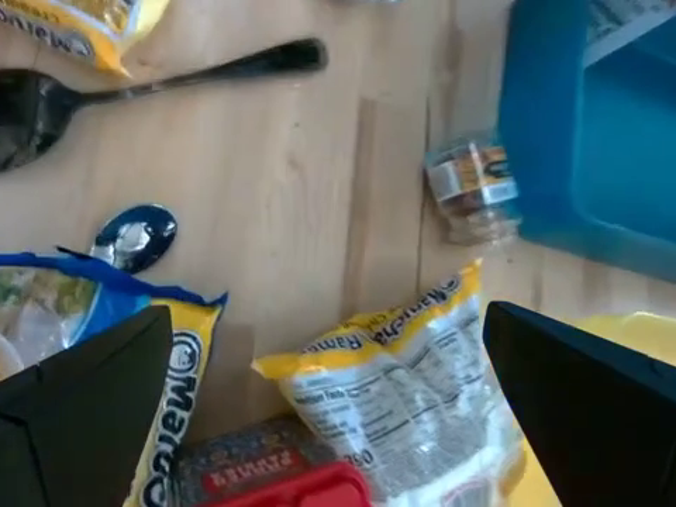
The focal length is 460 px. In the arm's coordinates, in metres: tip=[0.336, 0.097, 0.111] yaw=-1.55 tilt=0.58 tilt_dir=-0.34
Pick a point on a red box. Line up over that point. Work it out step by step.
Red box: pixel (269, 472)
Where the gripper would land: (261, 332)
Gap right in the image ≈ -0.005 m
Gap up in the image ≈ -0.049 m
Image right, in the arm's axes = (cos(yaw), sin(yaw)) = (cos(-1.55), sin(-1.55)) = (0.021, -1.000)
Image up, in the arm's axes = (-sin(yaw), cos(yaw)) = (1.000, 0.021)
Move = gap right × image right + gap up × image up = -0.005 × (0.021, -1.000) + (-0.049) × (1.000, 0.021) = (-0.049, 0.004) m
Target = tip + move = (0.336, 0.097) + (-0.049, 0.004) = (0.287, 0.101) m
Length of the move = √((-0.049)² + 0.004²) = 0.049 m
Lined up before the move (within 0.02 m)? 0.049 ≥ 0.02, so no
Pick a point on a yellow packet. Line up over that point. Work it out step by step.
Yellow packet: pixel (396, 373)
Where the gripper would land: (261, 332)
Gap right in the image ≈ 0.054 m
Gap up in the image ≈ -0.018 m
Image right, in the arm's axes = (cos(yaw), sin(yaw)) = (cos(-1.55), sin(-1.55)) = (0.021, -1.000)
Image up, in the arm's axes = (-sin(yaw), cos(yaw)) = (1.000, 0.021)
Move = gap right × image right + gap up × image up = 0.054 × (0.021, -1.000) + (-0.018) × (1.000, 0.021) = (-0.017, -0.054) m
Target = tip + move = (0.336, 0.097) + (-0.017, -0.054) = (0.319, 0.043) m
Length of the move = √((-0.017)² + (-0.054)²) = 0.057 m
Lined up before the move (within 0.02 m)? 0.057 ≥ 0.02, so no
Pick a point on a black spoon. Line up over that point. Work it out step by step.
Black spoon: pixel (59, 104)
Where the gripper would land: (261, 332)
Gap right in the image ≈ -0.097 m
Gap up in the image ≈ 0.100 m
Image right, in the arm's axes = (cos(yaw), sin(yaw)) = (cos(-1.55), sin(-1.55)) = (0.021, -1.000)
Image up, in the arm's axes = (-sin(yaw), cos(yaw)) = (1.000, 0.021)
Move = gap right × image right + gap up × image up = -0.097 × (0.021, -1.000) + 0.100 × (1.000, 0.021) = (0.098, 0.099) m
Target = tip + move = (0.336, 0.097) + (0.098, 0.099) = (0.434, 0.196) m
Length of the move = √(0.098² + 0.099²) = 0.139 m
Lined up before the move (within 0.02 m)? 0.139 ≥ 0.02, so no
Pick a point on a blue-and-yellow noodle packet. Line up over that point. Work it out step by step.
Blue-and-yellow noodle packet: pixel (31, 311)
Where the gripper would land: (261, 332)
Gap right in the image ≈ -0.092 m
Gap up in the image ≈ 0.006 m
Image right, in the arm's axes = (cos(yaw), sin(yaw)) = (cos(-1.55), sin(-1.55)) = (0.021, -1.000)
Image up, in the arm's axes = (-sin(yaw), cos(yaw)) = (1.000, 0.021)
Move = gap right × image right + gap up × image up = -0.092 × (0.021, -1.000) + 0.006 × (1.000, 0.021) = (0.004, 0.092) m
Target = tip + move = (0.336, 0.097) + (0.004, 0.092) = (0.340, 0.189) m
Length of the move = √(0.004² + 0.092²) = 0.092 m
Lined up before the move (within 0.02 m)? 0.092 ≥ 0.02, so no
